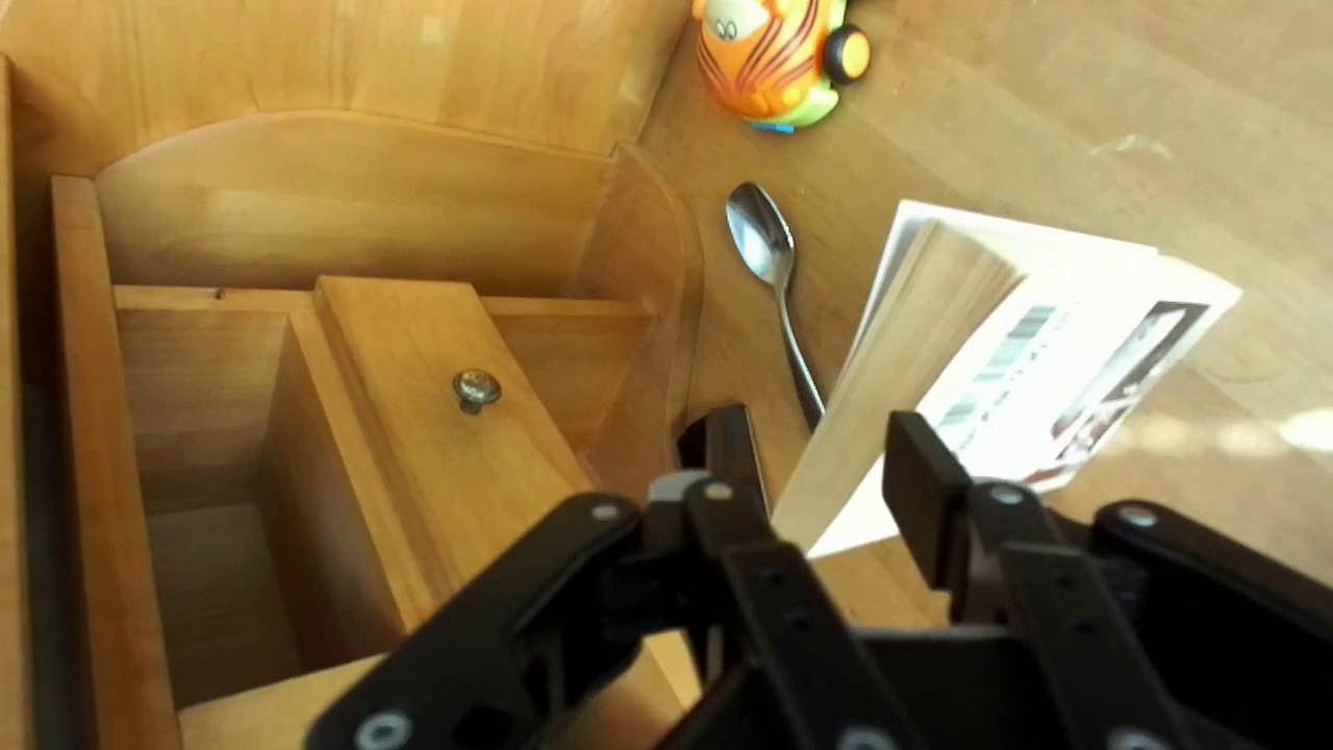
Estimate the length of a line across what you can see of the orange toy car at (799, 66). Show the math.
Physical size ~ 9.1 cm
Opposite edges: (700, 66), (868, 66)
Apparent size = 868 - 700 = 168 px
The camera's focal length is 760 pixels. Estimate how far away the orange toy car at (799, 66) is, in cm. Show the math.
Depth = focal length * physical size / apparent size = 760 * 9.1 / 168 = 41.2 cm
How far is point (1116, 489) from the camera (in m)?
0.32
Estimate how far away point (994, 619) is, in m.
0.11
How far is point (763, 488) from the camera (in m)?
0.48
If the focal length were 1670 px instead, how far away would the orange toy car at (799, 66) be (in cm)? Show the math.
Depth = focal length * physical size / apparent size = 1670 * 9.1 / 168 = 90.5 cm
